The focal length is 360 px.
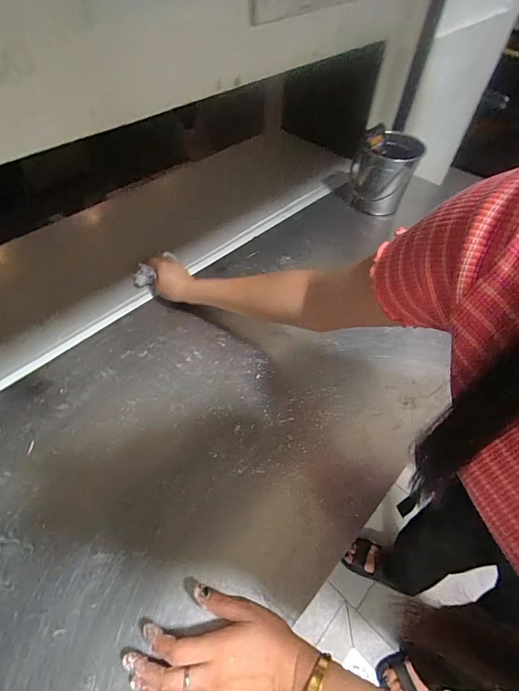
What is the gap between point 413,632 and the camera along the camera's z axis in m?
0.994

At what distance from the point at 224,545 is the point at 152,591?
0.086m

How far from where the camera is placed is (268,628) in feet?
1.101

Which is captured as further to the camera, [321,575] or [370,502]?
[370,502]

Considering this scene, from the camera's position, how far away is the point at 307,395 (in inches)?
20.75

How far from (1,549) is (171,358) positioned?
30.2cm

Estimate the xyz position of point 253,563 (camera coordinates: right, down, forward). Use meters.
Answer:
(-0.007, 0.246, 0.402)

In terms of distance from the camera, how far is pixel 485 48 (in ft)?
3.507

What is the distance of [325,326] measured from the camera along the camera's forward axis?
0.448m

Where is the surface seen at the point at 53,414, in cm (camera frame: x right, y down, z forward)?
(-28.6, 9.6, 49.4)

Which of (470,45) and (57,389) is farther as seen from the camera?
(470,45)

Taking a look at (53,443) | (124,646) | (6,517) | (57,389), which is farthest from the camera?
(57,389)

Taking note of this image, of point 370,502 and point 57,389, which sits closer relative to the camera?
point 370,502

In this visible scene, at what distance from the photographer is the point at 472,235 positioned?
22.6 cm

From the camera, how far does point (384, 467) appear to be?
0.466 m

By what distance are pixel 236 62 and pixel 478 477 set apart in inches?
25.76

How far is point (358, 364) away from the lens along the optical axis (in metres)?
0.565

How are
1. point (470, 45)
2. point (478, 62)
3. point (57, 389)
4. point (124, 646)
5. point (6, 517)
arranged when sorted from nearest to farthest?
point (124, 646), point (6, 517), point (57, 389), point (470, 45), point (478, 62)

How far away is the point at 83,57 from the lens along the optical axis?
0.530m

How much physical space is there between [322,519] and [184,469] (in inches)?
7.10

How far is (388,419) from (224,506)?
256mm

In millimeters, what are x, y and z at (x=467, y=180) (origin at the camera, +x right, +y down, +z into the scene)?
(1241, -987, 2123)

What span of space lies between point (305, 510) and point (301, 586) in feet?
0.255
